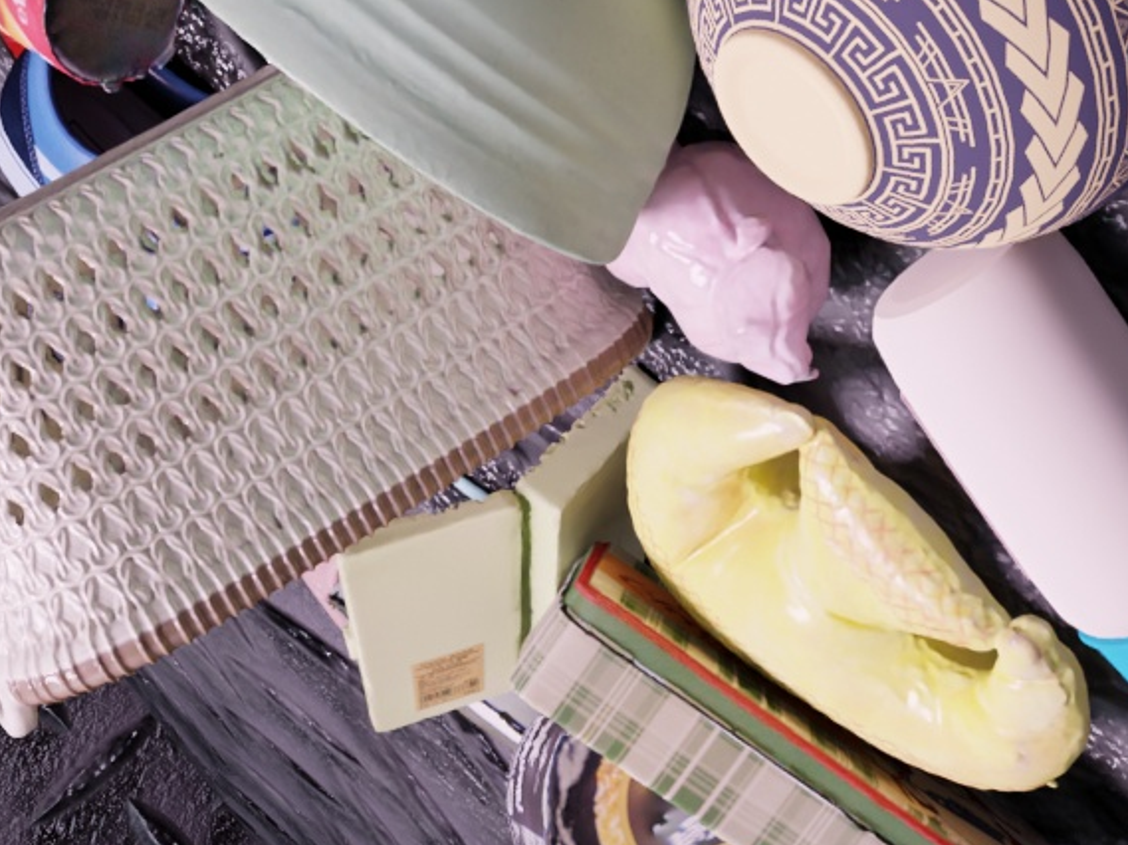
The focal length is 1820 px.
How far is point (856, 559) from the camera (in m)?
0.532
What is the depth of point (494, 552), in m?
0.685
